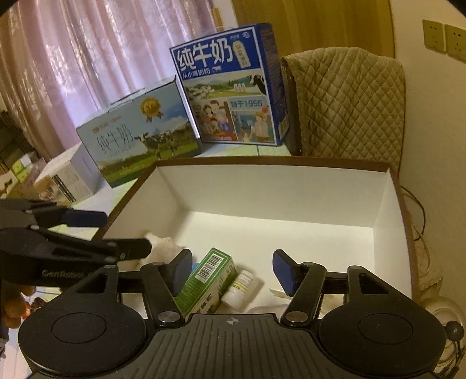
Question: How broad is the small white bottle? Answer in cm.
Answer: 2 centimetres

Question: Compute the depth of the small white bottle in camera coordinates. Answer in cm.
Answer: 25 centimetres

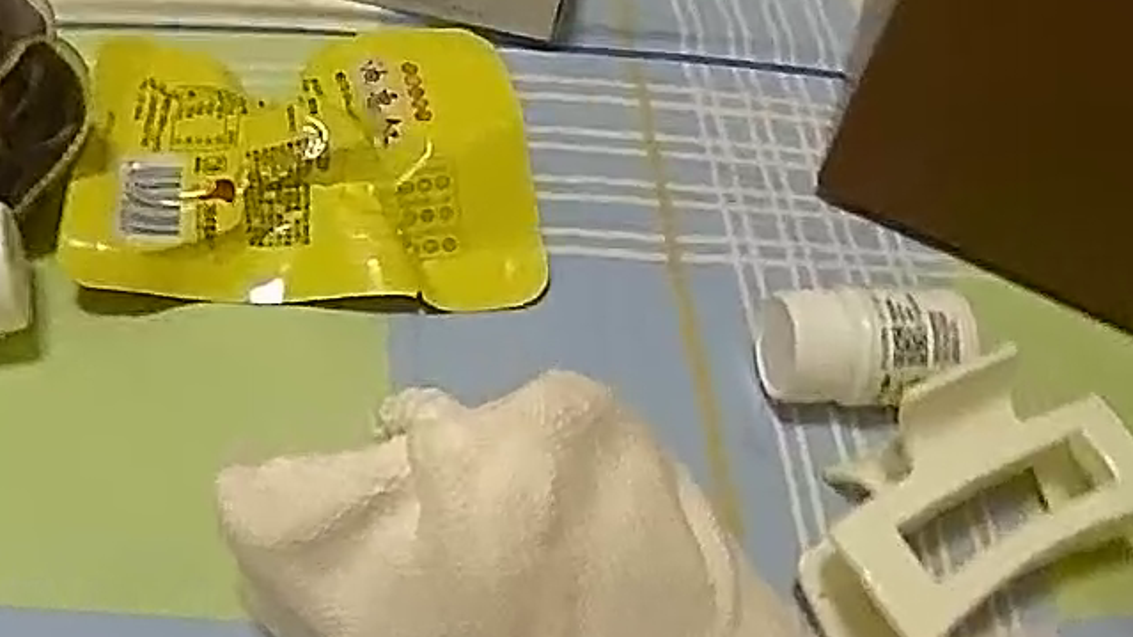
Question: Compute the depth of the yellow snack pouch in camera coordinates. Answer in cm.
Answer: 30 centimetres

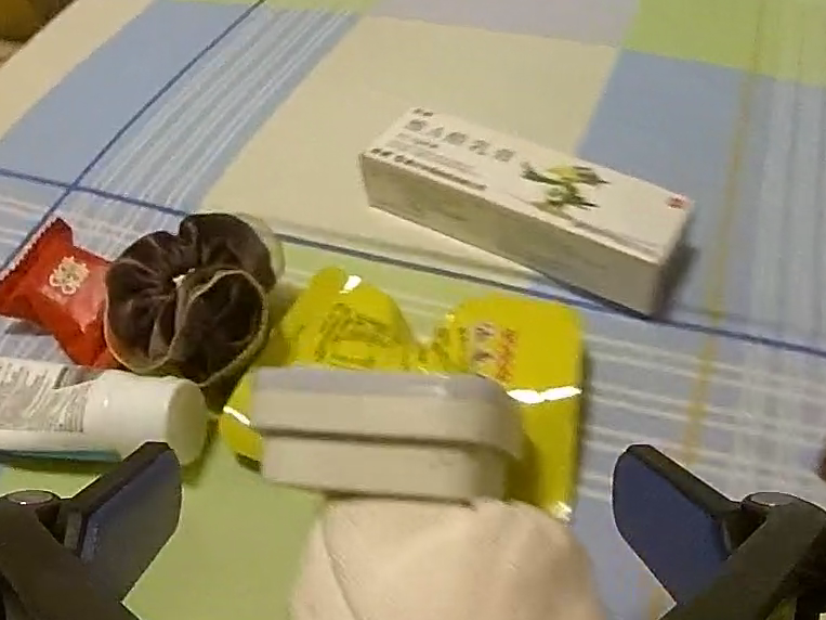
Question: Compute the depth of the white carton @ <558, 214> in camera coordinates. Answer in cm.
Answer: 28 centimetres

